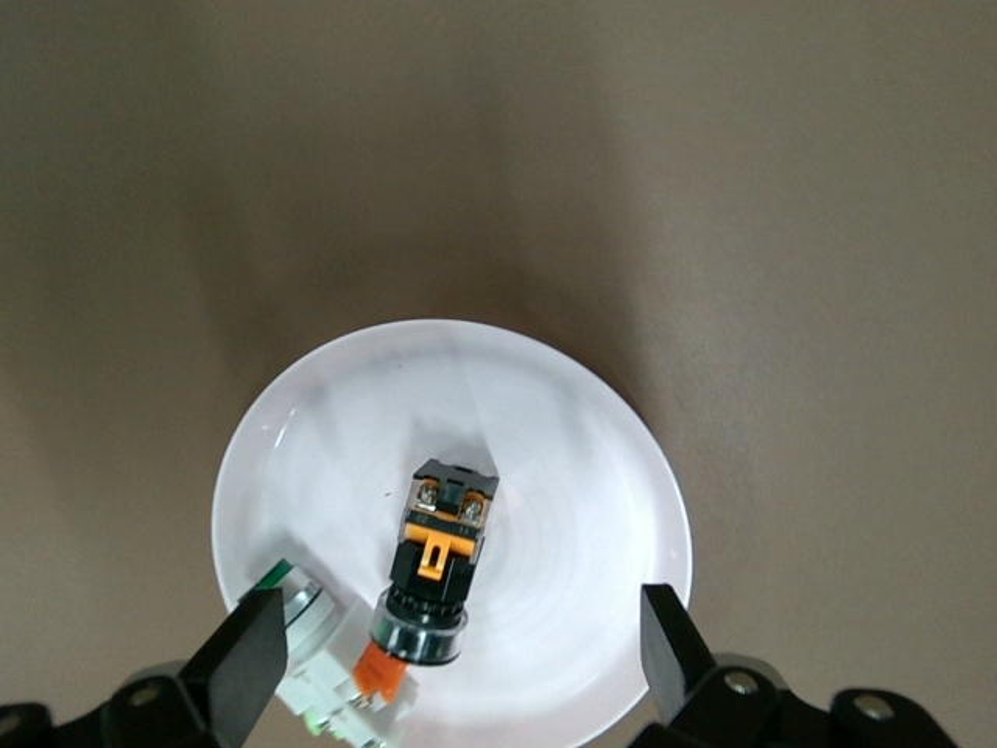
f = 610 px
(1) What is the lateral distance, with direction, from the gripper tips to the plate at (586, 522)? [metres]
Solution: 0.044 m to the right
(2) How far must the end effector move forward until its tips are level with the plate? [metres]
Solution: 0.068 m
